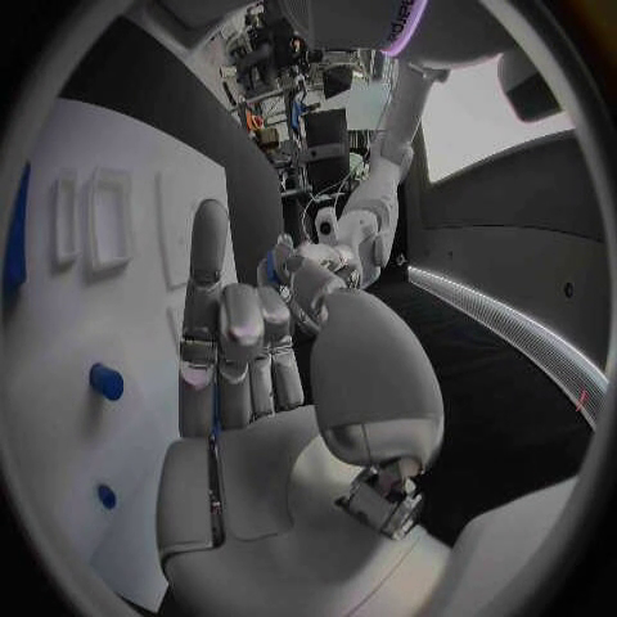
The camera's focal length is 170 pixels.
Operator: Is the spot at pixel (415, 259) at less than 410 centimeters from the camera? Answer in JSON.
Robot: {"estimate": true}
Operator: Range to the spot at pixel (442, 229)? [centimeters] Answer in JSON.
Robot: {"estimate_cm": 181.0}
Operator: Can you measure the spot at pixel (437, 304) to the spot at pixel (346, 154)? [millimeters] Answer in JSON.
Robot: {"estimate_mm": 2066}
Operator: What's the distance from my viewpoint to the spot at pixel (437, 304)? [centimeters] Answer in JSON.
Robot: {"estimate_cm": 205.4}
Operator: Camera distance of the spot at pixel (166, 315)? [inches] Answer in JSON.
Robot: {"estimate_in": 6.2}
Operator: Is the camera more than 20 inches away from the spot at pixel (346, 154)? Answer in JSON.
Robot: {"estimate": true}
